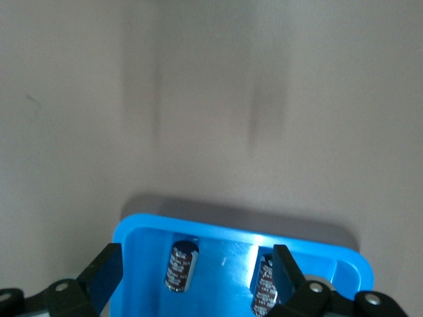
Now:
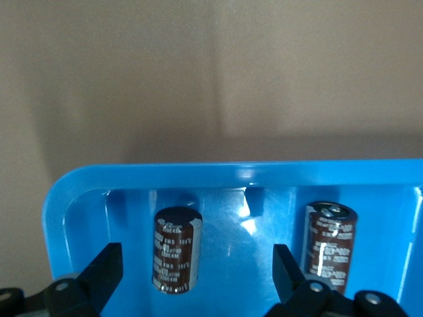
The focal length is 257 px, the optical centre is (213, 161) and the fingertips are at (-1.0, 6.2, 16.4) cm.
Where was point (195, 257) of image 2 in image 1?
[190, 273]
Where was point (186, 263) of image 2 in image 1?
[185, 275]
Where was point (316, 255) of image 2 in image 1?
[260, 286]
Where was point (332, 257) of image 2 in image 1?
[269, 290]
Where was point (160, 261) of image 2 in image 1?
[170, 271]
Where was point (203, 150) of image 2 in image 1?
[202, 215]
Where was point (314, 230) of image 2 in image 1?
[261, 272]
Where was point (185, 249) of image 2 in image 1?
[185, 268]
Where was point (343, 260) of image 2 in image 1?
[275, 293]
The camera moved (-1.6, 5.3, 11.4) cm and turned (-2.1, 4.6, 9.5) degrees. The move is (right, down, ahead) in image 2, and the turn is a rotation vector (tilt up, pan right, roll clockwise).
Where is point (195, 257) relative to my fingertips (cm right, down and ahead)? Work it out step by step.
In image 1: (190, 273)
Lens distortion: small
Without the rotation = (190, 273) rotated by (2.1, -4.6, -9.5) degrees = (188, 267)
Disparity in y = 267 − 257 = 10 px
Pixels from centre = 267 − 161 = 106 px
Depth = (focal length × move down − pixels from centre × move ahead) ÷ disparity = (257 × 5.3 − 106 × 11.4) ÷ 10 = (1362.1 − 1208.4) ÷ 10 = 153.7 ÷ 10 = 15.4 cm
Right of the camera = (x − centre x) × depth ÷ focal length = (195 − 213) × 15.4 ÷ 257 = -1.1 cm
Down from the camera = (y − centre y) × depth ÷ focal length = (257 − 161) × 15.4 ÷ 257 = 5.8 cm
Offset = (right, down, depth) − fingertips = (-1.1, 5.8, 15.4) − (-1.0, 6.2, 16.4) = (-0.1, -0.4, -1.0) cm
Between the fingers? yes
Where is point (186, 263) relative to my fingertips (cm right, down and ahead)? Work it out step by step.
In image 1: (185, 275)
Lens distortion: small
Without the rotation = (185, 275) rotated by (2.1, -4.6, -9.5) degrees = (183, 270)
Disparity in y = 270 − 263 = 7 px, too small to triangulate
Estimated depth ≈ 15.4 cm
Right of the camera = (x − centre x) × depth ÷ focal length = (186 − 213) × 15.4 ÷ 257 = -1.6 cm
Down from the camera = (y − centre y) × depth ÷ focal length = (263 − 161) × 15.4 ÷ 257 = 6.1 cm
Offset = (right, down, depth) − fingertips = (-1.6, 6.1, 15.4) − (-1.0, 6.2, 16.4) = (-0.6, -0.1, -1.0) cm
Between the fingers? yes
